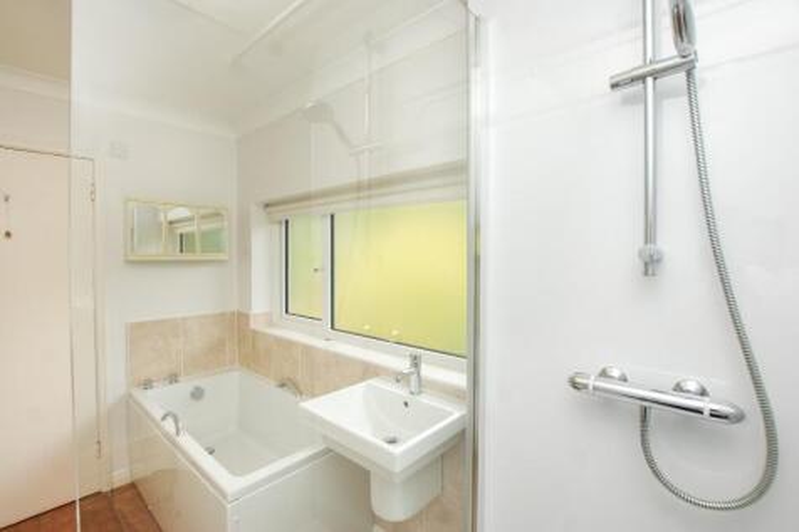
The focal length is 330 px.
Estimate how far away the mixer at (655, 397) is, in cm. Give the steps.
Endpoints: (569, 375), (743, 412)
Actual size: about 41.8 cm
Apparent size = sqrt((743 - 569)^2 + (412 - 375)^2) = 178 px
Distance = focal length * actual size / apparent size = 330 * 41.8 / 178 = 77.5 cm
